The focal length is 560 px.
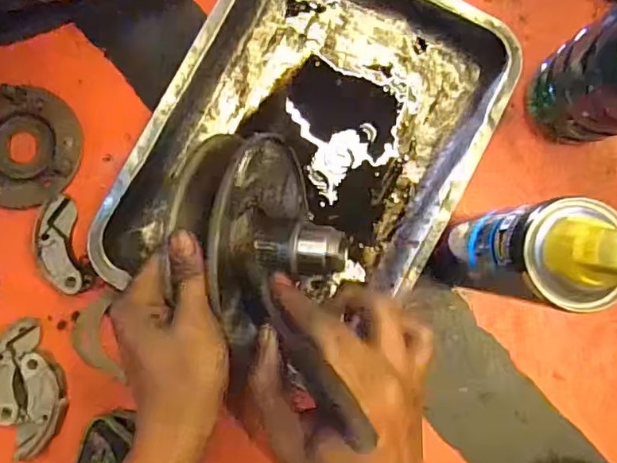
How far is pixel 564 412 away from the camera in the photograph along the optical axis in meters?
0.509

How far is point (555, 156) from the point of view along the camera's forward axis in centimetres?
51.3

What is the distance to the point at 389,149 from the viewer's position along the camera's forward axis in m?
0.500

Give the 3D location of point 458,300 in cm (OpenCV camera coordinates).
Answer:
(13.2, 6.0, 50.9)

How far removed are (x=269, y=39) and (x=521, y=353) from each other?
359mm

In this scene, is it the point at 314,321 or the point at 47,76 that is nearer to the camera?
the point at 314,321

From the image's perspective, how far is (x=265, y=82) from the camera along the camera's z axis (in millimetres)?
501

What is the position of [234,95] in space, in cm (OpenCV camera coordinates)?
(-6.7, -12.3, 49.7)

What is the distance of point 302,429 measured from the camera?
29.7 centimetres

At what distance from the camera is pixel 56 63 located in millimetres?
497

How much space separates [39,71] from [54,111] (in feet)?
0.144

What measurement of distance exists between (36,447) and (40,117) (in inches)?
11.01

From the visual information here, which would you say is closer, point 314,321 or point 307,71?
point 314,321

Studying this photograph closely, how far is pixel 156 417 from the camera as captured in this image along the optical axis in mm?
319

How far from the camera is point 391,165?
0.499 m

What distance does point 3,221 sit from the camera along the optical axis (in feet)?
1.609

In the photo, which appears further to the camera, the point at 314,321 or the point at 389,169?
the point at 389,169

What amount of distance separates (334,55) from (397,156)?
0.110 meters

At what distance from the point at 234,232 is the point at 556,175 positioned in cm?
31.2

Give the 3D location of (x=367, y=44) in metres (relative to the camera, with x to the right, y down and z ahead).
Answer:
(0.054, -0.171, 0.502)

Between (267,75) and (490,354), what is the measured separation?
318mm
